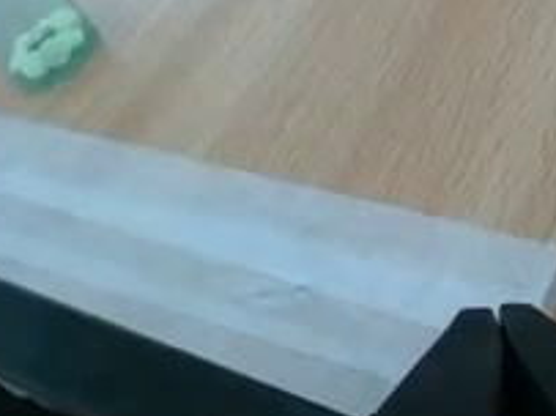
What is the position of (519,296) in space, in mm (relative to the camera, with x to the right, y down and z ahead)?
(34, 13, 123)

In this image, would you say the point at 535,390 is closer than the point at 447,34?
Yes

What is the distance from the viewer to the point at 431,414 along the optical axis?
74mm

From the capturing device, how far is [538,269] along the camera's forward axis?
0.124m

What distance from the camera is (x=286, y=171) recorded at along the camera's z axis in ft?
0.521

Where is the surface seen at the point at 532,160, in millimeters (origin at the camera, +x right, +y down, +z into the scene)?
(40, -8, 135)

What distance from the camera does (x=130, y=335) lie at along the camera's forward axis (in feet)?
0.383

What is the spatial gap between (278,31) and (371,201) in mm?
54

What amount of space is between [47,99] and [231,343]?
89 mm

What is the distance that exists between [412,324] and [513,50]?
0.055 m

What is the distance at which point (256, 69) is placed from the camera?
17.9 centimetres

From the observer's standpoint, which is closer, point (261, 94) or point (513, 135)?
point (513, 135)

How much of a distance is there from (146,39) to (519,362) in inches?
5.45

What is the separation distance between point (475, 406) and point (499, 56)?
9.1cm

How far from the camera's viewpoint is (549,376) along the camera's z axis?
8.1 centimetres

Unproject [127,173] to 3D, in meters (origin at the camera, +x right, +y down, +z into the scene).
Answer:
(-0.028, -0.007, 0.178)

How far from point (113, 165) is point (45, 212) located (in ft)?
0.052

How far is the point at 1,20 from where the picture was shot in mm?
210

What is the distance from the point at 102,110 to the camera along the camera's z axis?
0.640 ft

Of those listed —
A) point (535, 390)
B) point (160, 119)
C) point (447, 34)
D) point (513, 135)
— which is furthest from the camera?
point (160, 119)

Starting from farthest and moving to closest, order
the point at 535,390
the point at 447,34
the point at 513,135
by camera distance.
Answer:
1. the point at 447,34
2. the point at 513,135
3. the point at 535,390

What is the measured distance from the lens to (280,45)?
18.0 cm

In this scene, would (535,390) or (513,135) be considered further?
(513,135)
